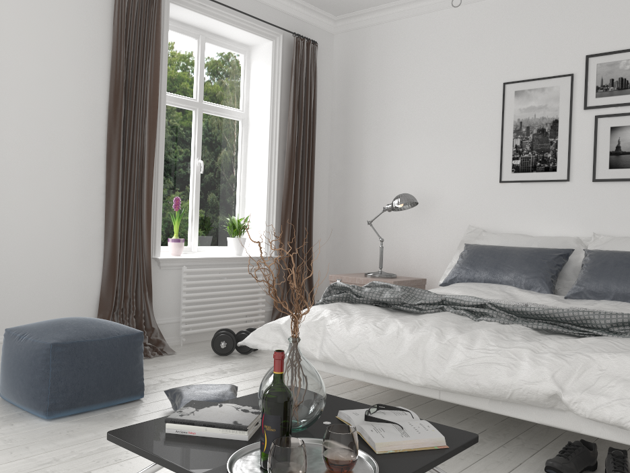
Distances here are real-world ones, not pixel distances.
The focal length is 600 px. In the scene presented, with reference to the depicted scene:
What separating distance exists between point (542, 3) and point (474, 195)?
62.1 inches

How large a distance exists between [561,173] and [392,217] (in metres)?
1.55

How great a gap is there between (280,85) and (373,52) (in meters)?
0.99

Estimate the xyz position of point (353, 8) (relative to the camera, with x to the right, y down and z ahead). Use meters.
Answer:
(0.37, -2.15, 5.61)

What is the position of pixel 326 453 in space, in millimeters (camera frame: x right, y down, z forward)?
(29, 557, 1542)

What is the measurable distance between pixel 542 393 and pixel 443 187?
10.2ft

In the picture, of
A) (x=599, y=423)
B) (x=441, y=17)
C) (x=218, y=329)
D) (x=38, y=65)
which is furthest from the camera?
(x=441, y=17)

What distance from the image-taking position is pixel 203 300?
185 inches

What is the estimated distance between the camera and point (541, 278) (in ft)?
12.9

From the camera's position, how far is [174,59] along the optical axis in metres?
4.96

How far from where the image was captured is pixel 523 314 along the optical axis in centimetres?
284

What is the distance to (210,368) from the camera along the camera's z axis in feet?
12.9

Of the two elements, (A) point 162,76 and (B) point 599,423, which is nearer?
(B) point 599,423

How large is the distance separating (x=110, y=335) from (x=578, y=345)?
218 centimetres

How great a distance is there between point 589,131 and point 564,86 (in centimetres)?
41

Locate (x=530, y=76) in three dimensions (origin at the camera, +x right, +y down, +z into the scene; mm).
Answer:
(1701, -1260, 4680)

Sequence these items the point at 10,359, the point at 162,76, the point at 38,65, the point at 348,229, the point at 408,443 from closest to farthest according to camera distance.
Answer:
the point at 408,443
the point at 10,359
the point at 38,65
the point at 162,76
the point at 348,229

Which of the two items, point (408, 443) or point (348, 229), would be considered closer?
point (408, 443)

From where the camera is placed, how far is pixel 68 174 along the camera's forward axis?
3932 mm

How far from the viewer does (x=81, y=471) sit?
2.25 meters

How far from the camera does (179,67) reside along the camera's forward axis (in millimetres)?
4997

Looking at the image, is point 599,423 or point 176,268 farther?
point 176,268

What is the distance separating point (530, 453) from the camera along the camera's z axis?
8.52 ft
